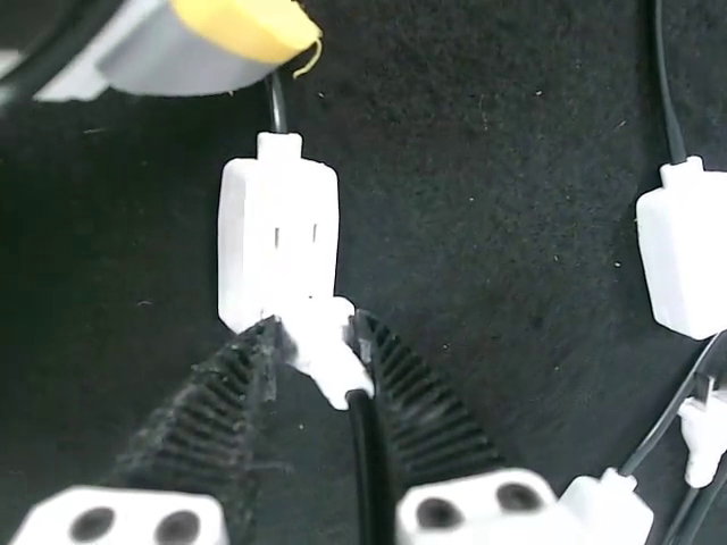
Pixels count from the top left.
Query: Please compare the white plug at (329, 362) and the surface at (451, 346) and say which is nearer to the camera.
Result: The white plug at (329, 362).
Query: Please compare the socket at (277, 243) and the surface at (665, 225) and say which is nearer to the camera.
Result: The socket at (277, 243).
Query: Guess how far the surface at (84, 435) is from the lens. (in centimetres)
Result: Approx. 16 centimetres.
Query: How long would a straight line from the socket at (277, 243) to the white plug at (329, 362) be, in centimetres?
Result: Approx. 4 centimetres.
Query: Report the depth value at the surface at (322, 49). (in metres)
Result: Approx. 0.13 metres.
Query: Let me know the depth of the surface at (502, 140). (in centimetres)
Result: Approx. 15 centimetres.
